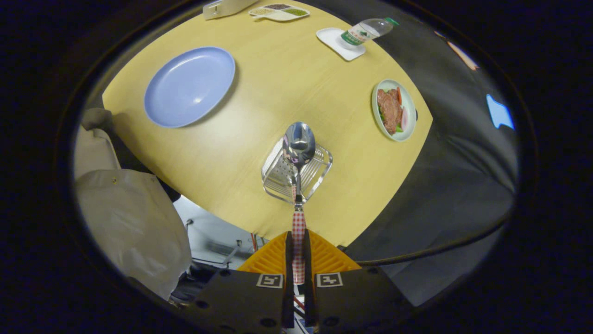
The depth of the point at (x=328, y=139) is 31.7 centimetres.
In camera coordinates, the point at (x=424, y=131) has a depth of 40.0 centimetres.
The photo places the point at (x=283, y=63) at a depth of 23.6 centimetres.
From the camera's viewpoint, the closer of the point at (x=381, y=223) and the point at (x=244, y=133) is the point at (x=244, y=133).
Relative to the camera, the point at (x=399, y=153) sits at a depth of 38.8 centimetres.
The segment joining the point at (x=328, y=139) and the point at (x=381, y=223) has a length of 79.5 centimetres.
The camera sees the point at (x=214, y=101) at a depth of 21.9 centimetres.
